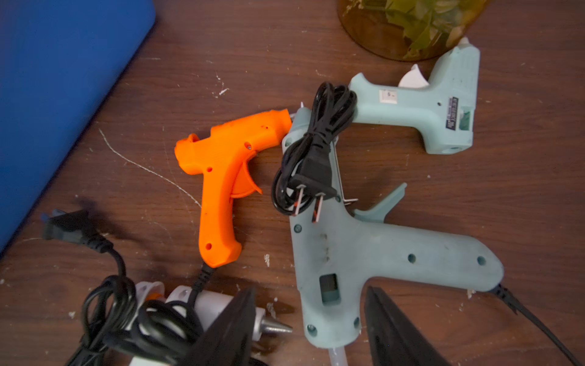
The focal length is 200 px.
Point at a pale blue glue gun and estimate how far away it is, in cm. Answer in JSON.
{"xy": [421, 108], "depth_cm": 17.2}
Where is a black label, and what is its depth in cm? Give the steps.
Pixel: (452, 113)
Opposite edges: (450, 129), (453, 97)
Size in the image = √((453 - 450)² + (129 - 97)²) = 32 px
Real size ≈ 2.8 cm
Distance from the camera = focal length × real size / size in the image = 200 × 2.8 / 32 = 17.5 cm
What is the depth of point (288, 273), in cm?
17.3
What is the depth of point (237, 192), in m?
0.175
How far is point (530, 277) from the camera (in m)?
0.167
